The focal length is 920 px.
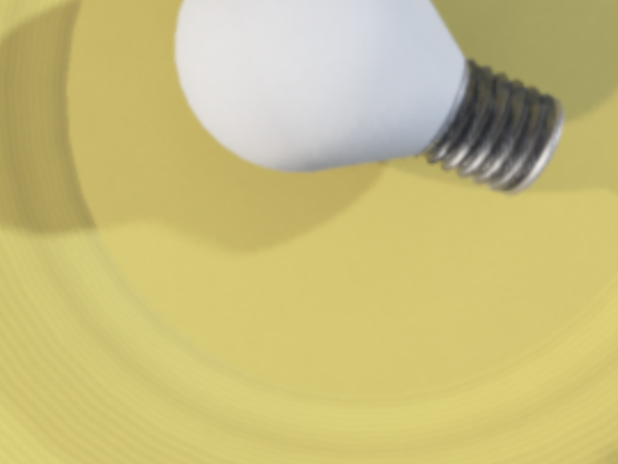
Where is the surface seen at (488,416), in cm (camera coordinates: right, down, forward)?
(3.2, 3.4, 17.4)

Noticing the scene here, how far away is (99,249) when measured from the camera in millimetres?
159

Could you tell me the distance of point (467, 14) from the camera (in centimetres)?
15.8

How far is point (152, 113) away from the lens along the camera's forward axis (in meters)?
0.155

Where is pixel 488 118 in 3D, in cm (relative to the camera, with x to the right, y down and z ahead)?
(2.5, -1.6, 13.7)

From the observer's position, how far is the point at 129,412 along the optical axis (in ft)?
0.529

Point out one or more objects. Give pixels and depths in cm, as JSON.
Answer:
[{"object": "plate", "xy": [407, 304], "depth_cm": 17.0}, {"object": "bulb", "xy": [345, 63], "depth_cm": 12.0}]

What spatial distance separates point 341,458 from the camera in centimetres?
17.1

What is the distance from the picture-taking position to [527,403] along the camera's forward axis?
0.573 ft

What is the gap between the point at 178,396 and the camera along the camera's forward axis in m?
0.164

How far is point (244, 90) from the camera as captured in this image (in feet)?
0.402
